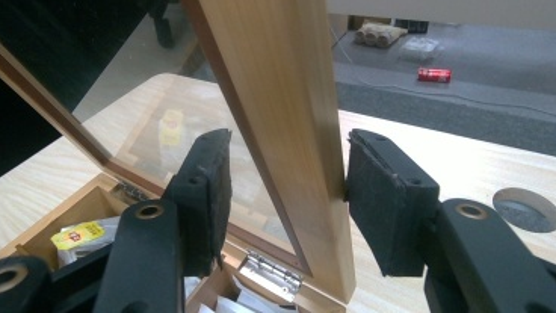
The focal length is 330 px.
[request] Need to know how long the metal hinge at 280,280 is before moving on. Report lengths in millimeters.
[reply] ~36 mm
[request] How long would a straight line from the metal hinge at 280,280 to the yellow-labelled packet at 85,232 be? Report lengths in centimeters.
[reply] ~15.7 cm
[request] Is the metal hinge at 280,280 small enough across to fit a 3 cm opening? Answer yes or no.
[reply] yes
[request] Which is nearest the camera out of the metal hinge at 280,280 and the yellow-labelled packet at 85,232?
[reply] the metal hinge
